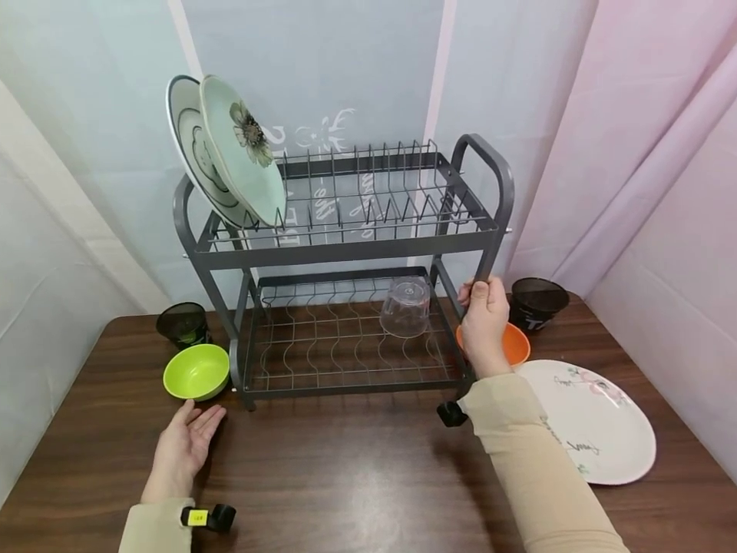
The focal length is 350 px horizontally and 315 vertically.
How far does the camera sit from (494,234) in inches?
16.35

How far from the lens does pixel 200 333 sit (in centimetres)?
61.0

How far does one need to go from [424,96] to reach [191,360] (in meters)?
0.589

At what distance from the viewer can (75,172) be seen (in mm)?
485

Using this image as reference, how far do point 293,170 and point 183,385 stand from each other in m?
0.435

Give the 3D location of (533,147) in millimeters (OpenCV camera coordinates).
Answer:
(245, -215, 578)

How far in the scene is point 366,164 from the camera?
554 millimetres

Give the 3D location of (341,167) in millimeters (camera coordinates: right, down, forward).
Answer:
(-43, -193, 562)

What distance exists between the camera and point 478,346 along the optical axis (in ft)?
1.520

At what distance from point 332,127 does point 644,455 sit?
64.9cm

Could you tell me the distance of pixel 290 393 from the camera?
0.585 m

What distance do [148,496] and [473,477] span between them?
422 millimetres

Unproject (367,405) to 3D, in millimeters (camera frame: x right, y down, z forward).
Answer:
(-2, 236, 589)

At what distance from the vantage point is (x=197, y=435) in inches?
18.96

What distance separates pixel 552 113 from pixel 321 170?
337 millimetres

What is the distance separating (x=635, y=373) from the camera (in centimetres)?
65.3

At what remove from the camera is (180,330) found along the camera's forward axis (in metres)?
0.640

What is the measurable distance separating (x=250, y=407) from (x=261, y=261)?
31.9cm
